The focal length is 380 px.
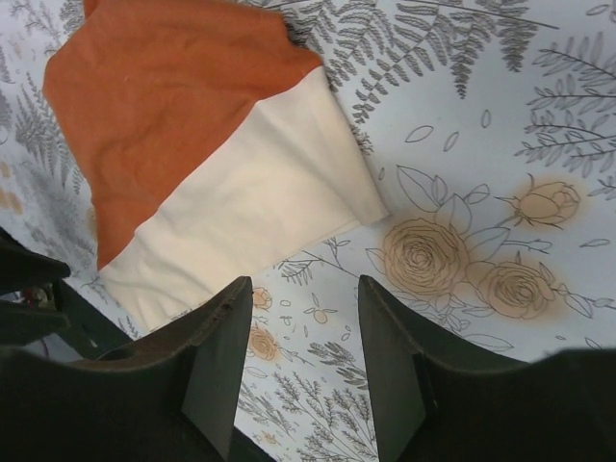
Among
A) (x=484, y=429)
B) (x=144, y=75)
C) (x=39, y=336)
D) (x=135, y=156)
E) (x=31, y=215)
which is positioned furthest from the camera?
(x=31, y=215)

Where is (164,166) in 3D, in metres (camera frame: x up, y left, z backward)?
(0.042, 0.089, -0.232)

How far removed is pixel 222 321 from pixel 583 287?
137mm

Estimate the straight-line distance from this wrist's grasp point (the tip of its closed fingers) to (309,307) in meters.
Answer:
0.083

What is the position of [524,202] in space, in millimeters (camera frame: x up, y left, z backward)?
(13, -84, -145)

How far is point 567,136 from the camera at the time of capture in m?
0.131

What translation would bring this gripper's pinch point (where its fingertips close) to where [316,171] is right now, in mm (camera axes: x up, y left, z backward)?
(51, -5, -40)

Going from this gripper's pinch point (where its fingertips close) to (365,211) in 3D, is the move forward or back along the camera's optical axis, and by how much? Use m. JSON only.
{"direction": "forward", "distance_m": 0.020}

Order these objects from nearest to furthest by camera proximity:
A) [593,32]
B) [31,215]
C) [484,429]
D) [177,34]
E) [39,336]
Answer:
1. [484,429]
2. [593,32]
3. [177,34]
4. [39,336]
5. [31,215]

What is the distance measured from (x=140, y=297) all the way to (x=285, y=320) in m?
0.164

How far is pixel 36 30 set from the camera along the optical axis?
284 millimetres

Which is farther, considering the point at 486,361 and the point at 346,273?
the point at 346,273

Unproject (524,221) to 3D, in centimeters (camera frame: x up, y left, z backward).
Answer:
(0.5, -8.5, -14.8)

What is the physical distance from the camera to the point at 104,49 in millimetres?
213

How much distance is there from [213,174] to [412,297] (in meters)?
0.132

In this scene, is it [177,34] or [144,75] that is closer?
[177,34]

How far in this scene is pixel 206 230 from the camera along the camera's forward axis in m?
0.251

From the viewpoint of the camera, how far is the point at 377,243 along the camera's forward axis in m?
0.187

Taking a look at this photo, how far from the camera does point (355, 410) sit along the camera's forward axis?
0.239 metres

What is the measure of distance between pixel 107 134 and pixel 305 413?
0.227 m

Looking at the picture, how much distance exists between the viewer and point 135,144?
230 mm

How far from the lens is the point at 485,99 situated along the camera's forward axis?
14.0cm

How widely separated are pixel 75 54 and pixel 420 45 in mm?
199

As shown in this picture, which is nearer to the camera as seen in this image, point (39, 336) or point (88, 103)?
point (88, 103)

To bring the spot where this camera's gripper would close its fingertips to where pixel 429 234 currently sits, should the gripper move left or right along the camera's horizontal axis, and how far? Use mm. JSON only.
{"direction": "right", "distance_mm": 56}

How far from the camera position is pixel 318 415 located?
0.261 m

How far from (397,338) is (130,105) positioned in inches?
8.07
